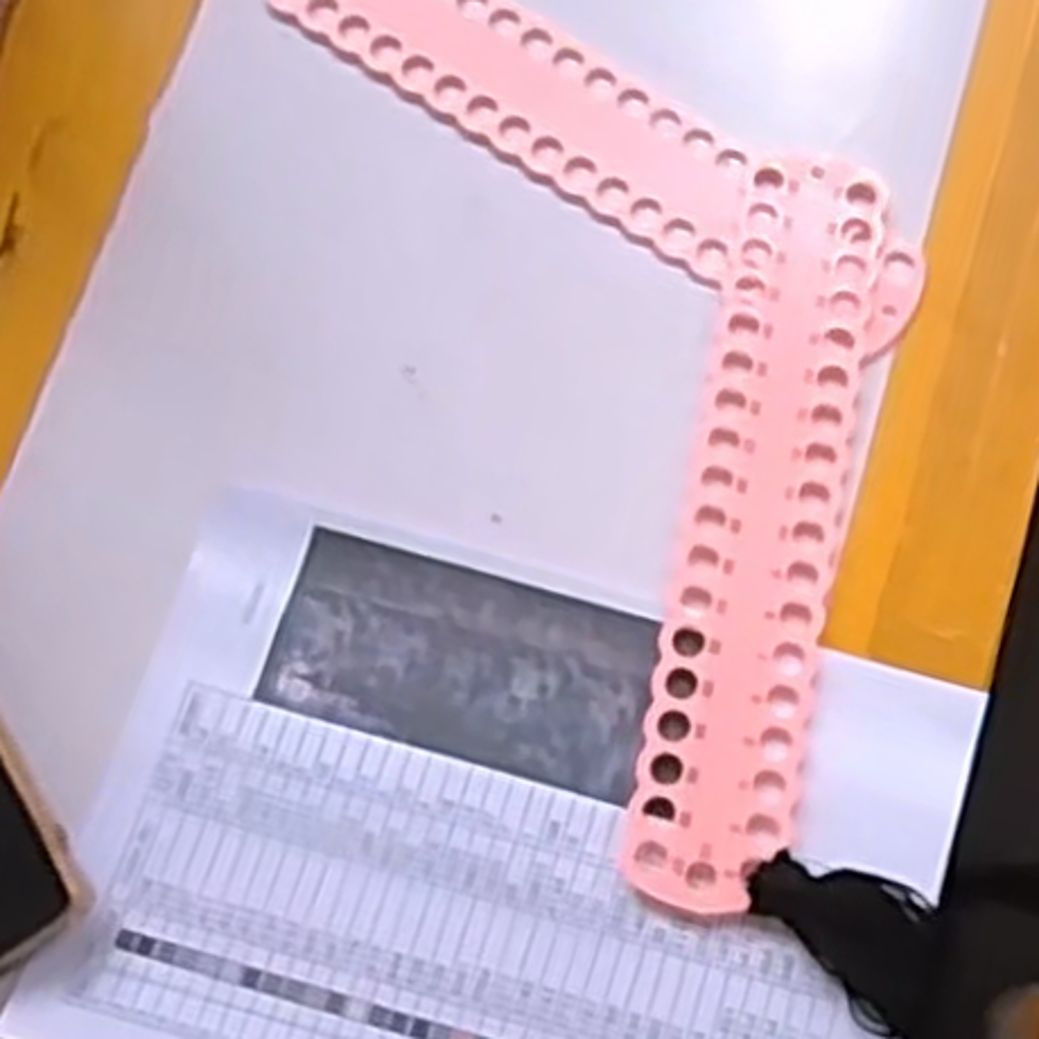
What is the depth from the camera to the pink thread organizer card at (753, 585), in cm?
56.0
